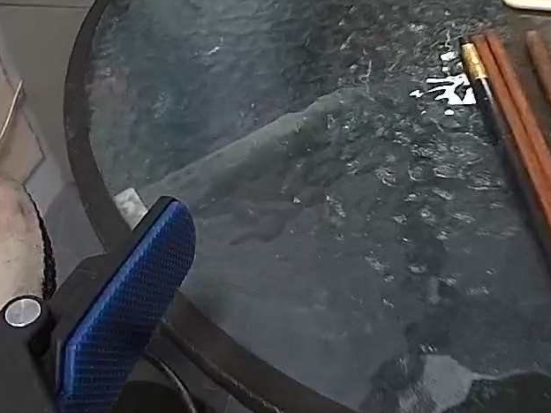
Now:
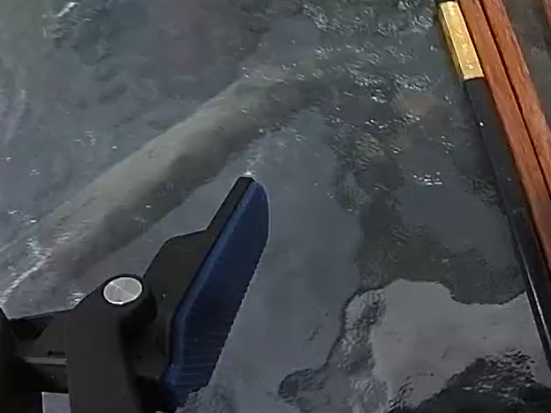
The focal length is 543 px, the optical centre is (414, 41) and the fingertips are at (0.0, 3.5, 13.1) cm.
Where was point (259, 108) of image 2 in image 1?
[317, 122]
